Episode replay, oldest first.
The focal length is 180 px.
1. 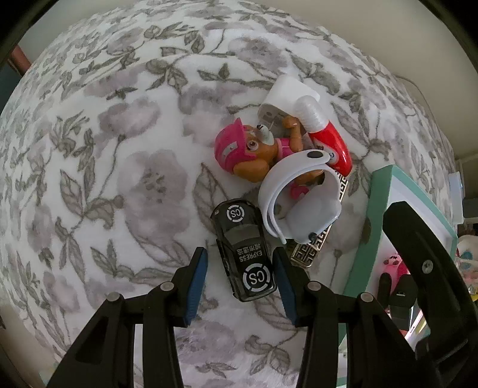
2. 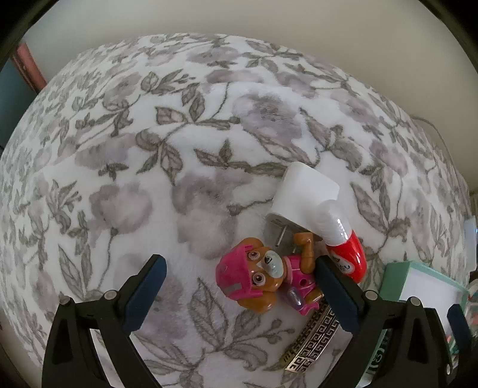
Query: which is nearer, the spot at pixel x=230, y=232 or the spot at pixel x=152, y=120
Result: spot at pixel x=230, y=232
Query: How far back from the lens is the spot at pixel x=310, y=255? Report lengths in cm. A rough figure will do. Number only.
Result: 10
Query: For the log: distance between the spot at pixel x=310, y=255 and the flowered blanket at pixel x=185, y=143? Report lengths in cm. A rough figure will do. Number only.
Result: 13
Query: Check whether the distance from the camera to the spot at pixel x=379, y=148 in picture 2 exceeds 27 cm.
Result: No
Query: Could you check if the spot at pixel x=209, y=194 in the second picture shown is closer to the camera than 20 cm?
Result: Yes
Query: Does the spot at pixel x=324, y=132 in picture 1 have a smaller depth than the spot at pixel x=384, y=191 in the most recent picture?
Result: Yes
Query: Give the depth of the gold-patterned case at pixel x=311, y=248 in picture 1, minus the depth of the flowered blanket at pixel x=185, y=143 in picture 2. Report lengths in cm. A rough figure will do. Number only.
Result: -2
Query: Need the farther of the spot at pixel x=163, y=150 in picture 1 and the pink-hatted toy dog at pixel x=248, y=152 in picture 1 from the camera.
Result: spot at pixel x=163, y=150 in picture 1
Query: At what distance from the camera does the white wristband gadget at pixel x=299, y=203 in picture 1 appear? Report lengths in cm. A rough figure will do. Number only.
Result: 13
